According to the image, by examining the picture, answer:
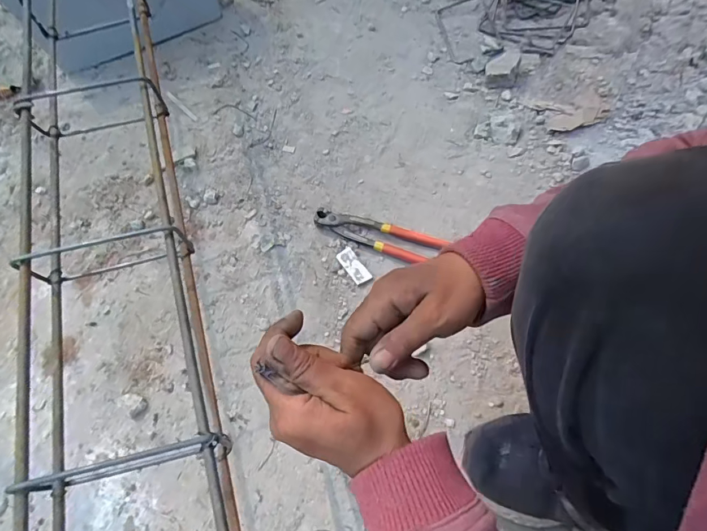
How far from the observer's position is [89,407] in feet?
1.845

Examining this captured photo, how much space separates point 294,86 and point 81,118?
41.6 cm

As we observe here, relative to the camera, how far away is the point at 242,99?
79.5 cm

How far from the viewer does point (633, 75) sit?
0.726 metres

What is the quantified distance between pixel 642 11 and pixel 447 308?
33.09 inches

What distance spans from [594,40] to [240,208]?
0.688 m

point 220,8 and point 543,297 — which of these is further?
point 220,8

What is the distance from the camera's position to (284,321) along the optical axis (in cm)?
27.4

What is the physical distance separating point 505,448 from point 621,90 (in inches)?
24.22

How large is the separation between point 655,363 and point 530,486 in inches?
14.02

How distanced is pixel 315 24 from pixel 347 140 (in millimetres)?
302

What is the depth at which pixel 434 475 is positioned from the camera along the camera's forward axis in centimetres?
25.1

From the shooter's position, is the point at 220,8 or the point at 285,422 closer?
the point at 285,422

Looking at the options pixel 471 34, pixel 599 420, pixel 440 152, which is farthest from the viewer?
pixel 471 34

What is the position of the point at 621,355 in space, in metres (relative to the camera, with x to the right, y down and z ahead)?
(0.105, 0.035, 0.170)

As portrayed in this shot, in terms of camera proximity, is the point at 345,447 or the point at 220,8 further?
the point at 220,8

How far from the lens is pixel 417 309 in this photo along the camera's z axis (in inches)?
11.52

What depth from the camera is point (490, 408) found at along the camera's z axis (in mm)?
522

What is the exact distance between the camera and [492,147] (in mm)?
699

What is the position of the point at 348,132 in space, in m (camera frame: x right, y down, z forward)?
(-0.008, -0.224, 0.732)

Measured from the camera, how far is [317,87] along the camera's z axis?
0.788 meters

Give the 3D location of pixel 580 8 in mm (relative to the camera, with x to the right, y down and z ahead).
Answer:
(418, -473, 797)

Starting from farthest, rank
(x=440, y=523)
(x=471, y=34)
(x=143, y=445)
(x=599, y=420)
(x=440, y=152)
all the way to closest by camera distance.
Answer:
(x=471, y=34) > (x=440, y=152) > (x=143, y=445) > (x=440, y=523) > (x=599, y=420)
